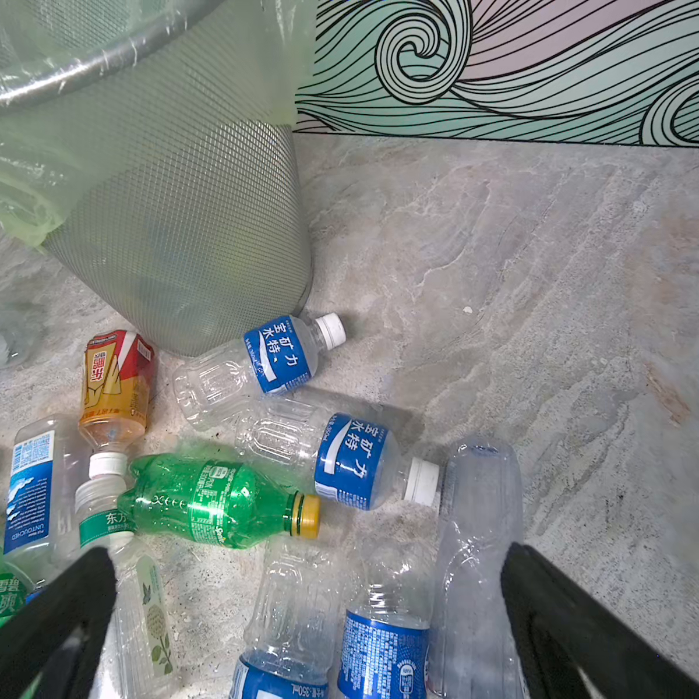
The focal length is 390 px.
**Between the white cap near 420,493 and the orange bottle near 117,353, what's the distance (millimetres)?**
Approx. 300 mm.

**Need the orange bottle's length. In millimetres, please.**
Approx. 110 mm.

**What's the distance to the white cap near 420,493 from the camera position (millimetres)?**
Approx. 293 mm.

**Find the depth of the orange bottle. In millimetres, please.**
Approx. 385 mm.

